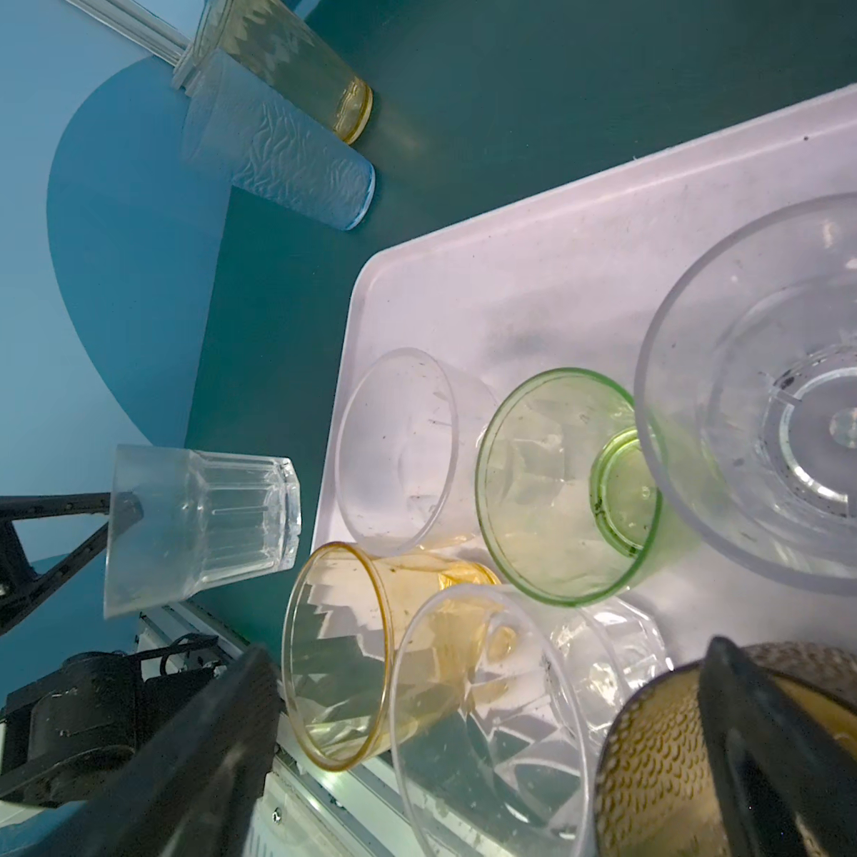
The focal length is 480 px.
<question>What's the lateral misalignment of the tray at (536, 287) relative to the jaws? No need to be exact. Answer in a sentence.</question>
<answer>It comes to 4 centimetres right.</answer>
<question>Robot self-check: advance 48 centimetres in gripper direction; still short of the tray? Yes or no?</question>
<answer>No</answer>
